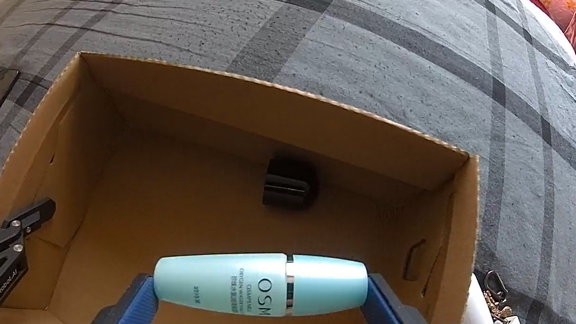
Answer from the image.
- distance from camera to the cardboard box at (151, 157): 26.5 cm.
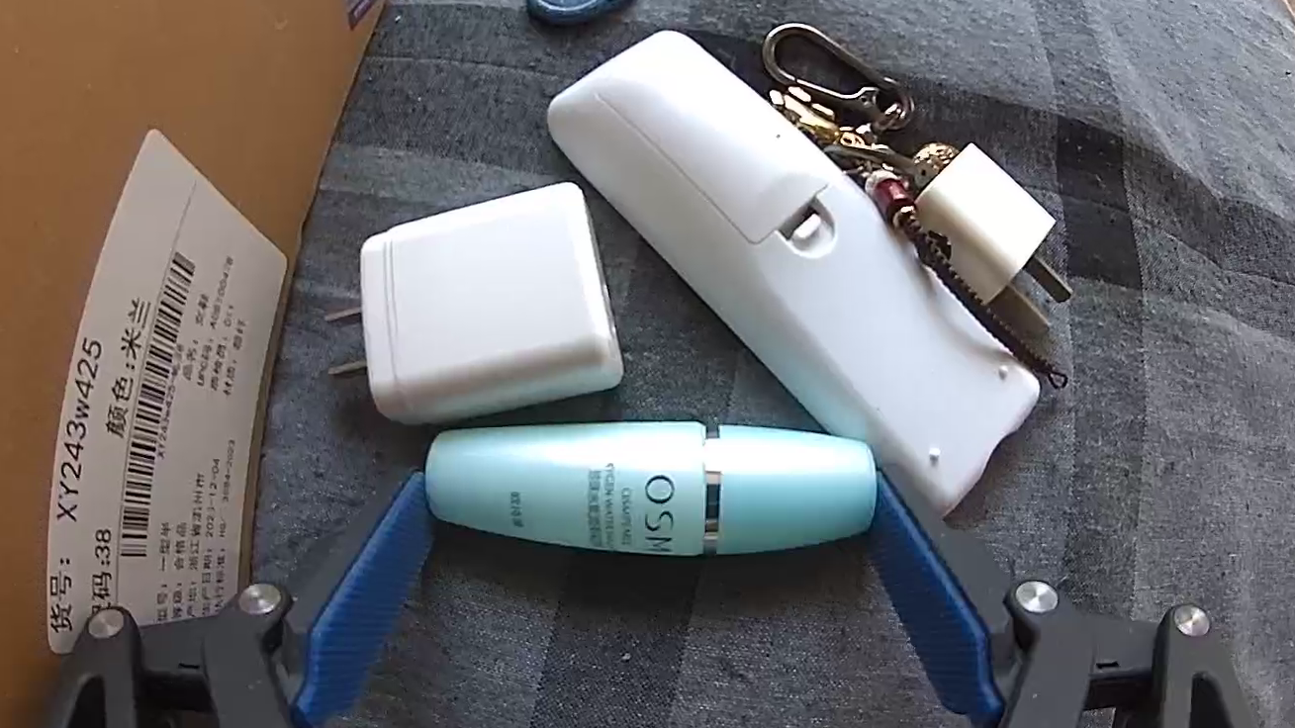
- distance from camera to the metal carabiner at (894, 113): 14.9 cm.
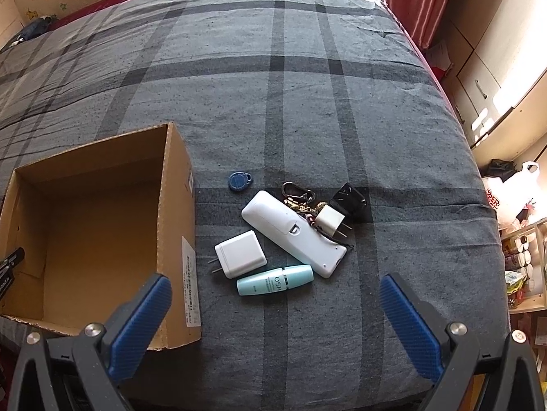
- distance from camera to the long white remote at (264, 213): 31.1 cm.
